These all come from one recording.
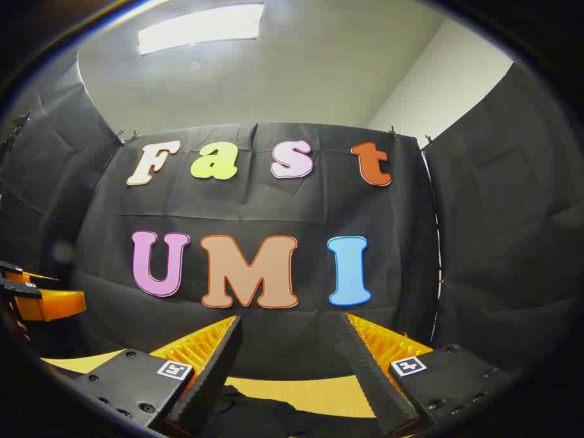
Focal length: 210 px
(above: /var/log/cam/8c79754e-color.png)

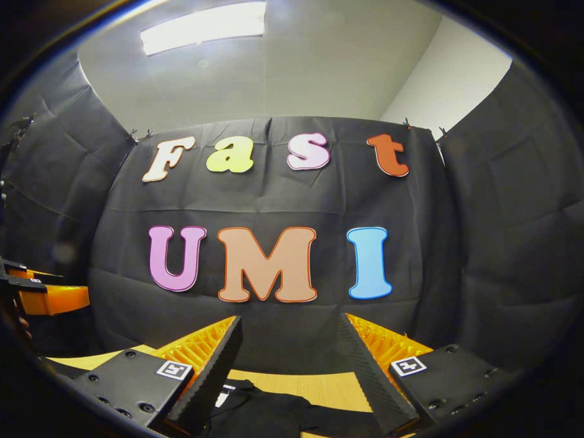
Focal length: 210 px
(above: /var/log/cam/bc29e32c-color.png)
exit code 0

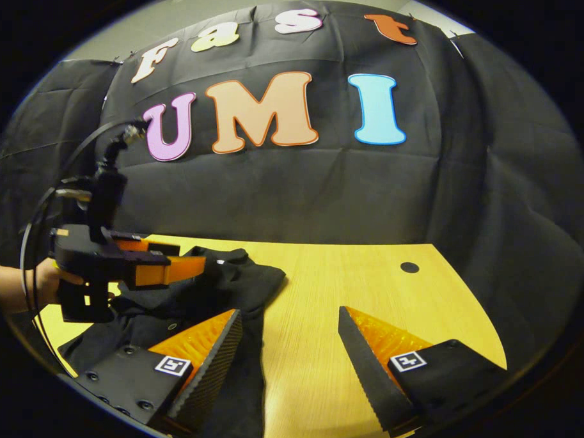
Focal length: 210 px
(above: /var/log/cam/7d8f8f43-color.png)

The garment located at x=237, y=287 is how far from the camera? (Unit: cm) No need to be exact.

Roughly 43 cm from the viewpoint.

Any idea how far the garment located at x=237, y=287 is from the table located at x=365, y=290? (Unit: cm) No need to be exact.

The distance is about 28 cm.

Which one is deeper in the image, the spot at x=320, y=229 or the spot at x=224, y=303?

That would be the spot at x=320, y=229.

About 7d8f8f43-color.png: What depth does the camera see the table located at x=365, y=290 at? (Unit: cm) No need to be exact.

That's 41 cm.

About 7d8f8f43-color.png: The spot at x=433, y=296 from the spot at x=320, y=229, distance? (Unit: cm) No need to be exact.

About 43 cm.

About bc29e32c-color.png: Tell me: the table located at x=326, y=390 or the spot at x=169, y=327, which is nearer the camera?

It looks like the table located at x=326, y=390 is nearer.

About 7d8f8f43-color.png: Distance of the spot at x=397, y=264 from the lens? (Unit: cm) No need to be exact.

Depth: 51 cm.

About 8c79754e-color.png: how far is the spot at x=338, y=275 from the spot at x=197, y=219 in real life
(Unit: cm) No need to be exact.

They're about 60 cm apart.

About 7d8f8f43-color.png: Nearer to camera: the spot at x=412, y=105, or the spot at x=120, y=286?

The spot at x=120, y=286 is closer to the camera.

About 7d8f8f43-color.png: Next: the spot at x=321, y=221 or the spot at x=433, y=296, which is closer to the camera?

That would be the spot at x=433, y=296.

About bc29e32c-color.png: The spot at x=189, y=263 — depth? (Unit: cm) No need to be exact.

Roughly 73 cm.

